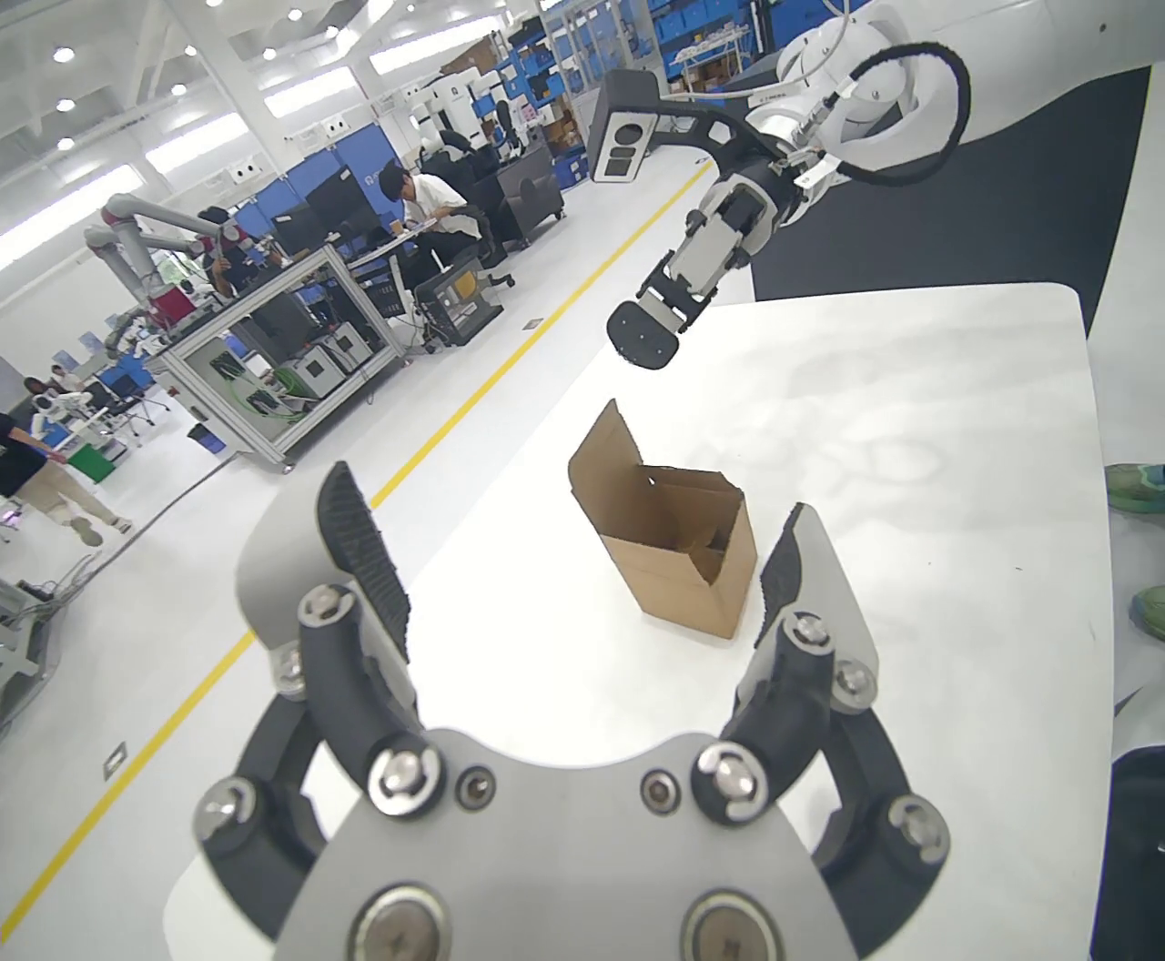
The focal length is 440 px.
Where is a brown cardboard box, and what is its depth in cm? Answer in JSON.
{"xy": [673, 529], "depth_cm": 38.2}
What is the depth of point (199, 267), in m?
2.96
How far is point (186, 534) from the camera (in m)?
2.79
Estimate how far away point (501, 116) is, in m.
4.11
